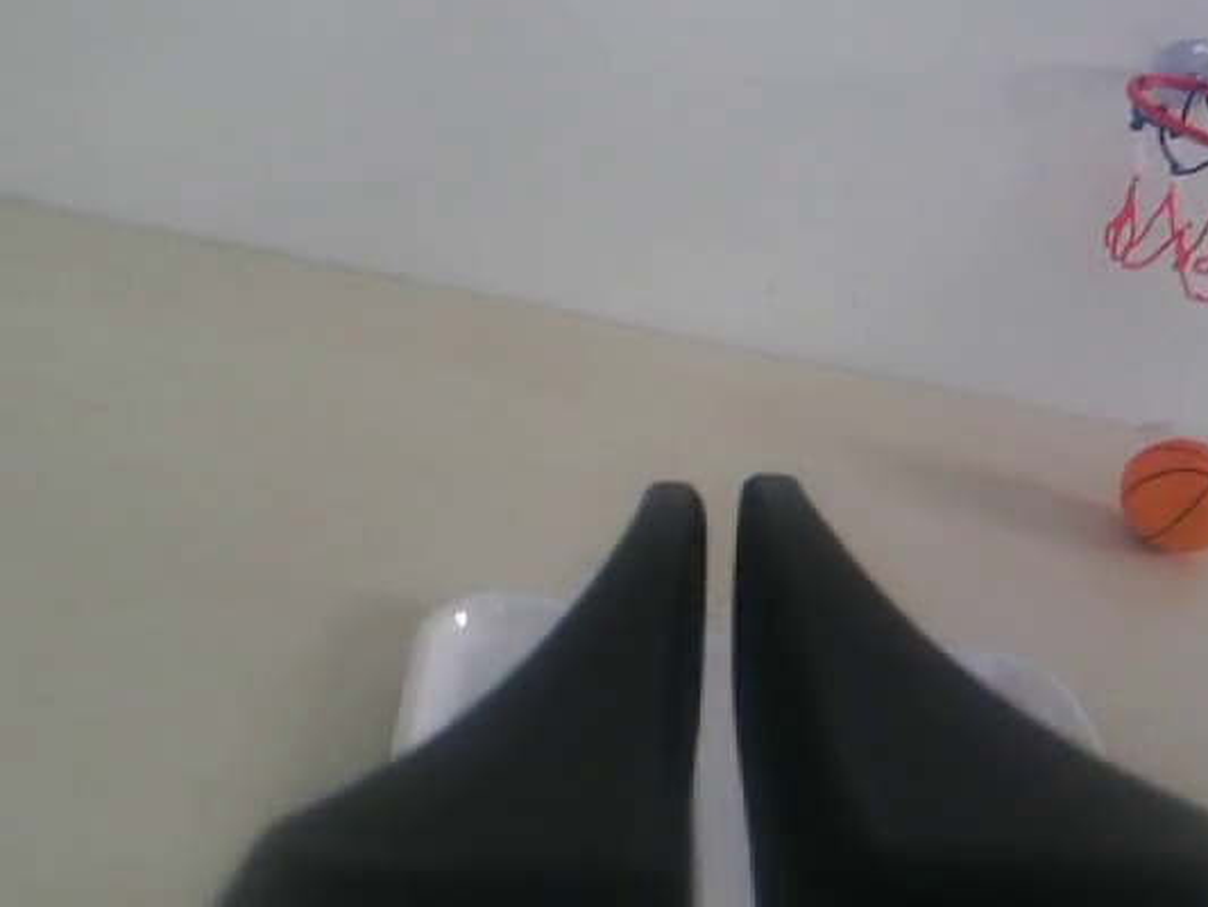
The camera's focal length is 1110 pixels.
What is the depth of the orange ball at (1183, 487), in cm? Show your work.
True size ≈ 6.0 cm
Edges: (1183, 438), (1183, 554)
Apparent size = 554 − 438 = 116 px
Distance from the camera = focal length × true size ÷ apparent size = 1110 × 6.0 ÷ 116 = 57.4 cm
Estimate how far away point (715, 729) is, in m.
0.41
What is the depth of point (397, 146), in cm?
66.2
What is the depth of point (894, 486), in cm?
59.6
